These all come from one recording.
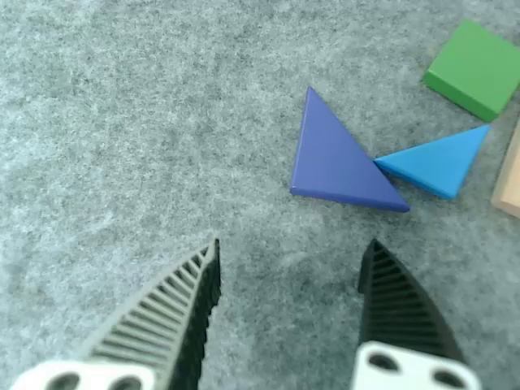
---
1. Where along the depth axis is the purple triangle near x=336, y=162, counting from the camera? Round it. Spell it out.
fifteen centimetres
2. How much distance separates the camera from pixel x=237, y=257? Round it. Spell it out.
sixteen centimetres
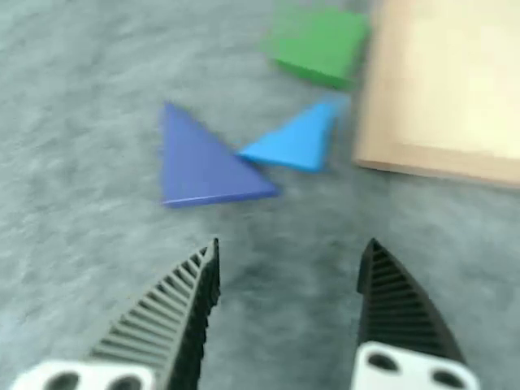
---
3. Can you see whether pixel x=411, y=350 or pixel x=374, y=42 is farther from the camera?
pixel x=374, y=42
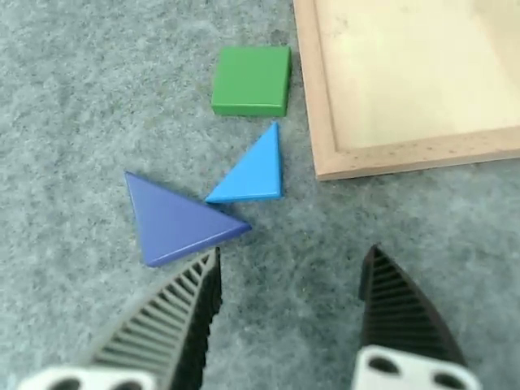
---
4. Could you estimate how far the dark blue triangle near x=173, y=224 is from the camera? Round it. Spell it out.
sixteen centimetres
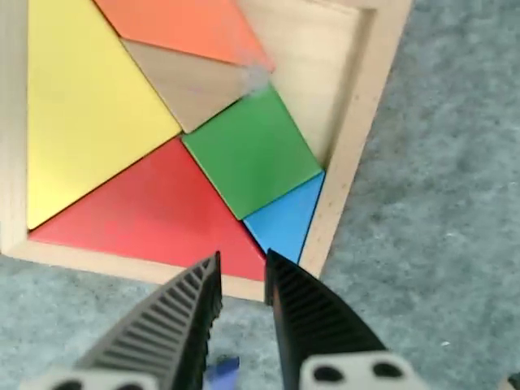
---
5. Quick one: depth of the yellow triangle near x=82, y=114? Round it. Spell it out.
eleven centimetres
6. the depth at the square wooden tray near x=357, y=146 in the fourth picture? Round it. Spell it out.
twelve centimetres
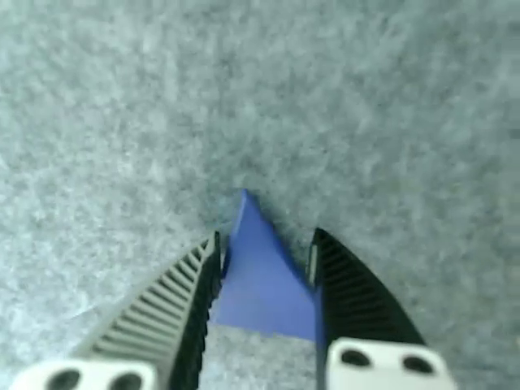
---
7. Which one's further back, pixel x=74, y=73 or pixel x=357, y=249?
pixel x=357, y=249
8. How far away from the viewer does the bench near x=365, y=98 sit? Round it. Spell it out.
nine centimetres
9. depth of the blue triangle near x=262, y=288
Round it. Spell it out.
eleven centimetres
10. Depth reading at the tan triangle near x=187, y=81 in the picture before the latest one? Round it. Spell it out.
eleven centimetres
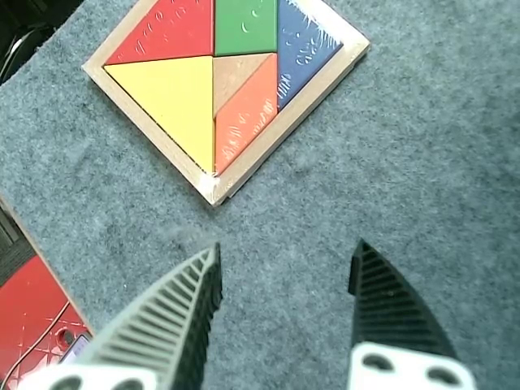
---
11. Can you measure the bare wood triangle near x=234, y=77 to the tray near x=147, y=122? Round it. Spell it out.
six centimetres
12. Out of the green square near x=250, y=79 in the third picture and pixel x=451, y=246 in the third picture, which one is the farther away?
the green square near x=250, y=79 in the third picture
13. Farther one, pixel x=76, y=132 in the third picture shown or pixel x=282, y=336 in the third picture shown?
pixel x=76, y=132 in the third picture shown
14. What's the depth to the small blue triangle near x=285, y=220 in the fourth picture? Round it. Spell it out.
fourteen centimetres
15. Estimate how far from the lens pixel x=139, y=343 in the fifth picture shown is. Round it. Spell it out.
eight centimetres
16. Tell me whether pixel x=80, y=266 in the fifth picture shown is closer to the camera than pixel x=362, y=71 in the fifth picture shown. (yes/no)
no
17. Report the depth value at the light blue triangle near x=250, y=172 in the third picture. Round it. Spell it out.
seventeen centimetres
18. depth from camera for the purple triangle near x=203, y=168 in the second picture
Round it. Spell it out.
thirteen centimetres
